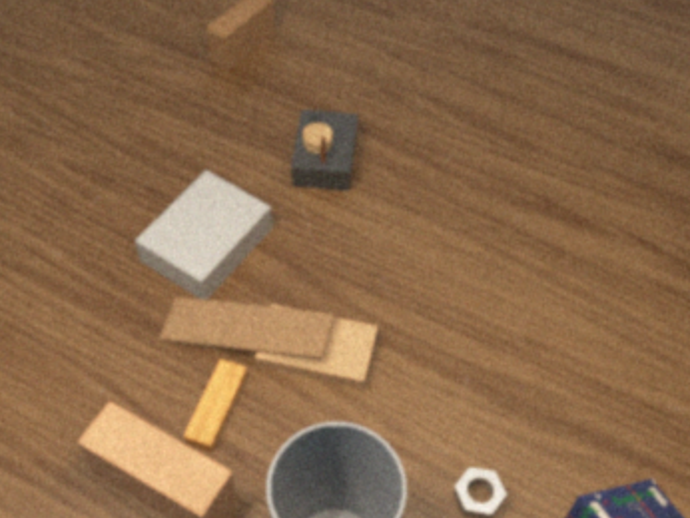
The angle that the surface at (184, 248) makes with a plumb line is 90°.
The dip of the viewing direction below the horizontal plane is 55°.
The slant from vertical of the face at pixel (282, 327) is 79°.
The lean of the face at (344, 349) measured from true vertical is 90°.
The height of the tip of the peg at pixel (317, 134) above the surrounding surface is 1.1 centimetres.
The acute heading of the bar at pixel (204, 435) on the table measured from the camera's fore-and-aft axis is 18°.
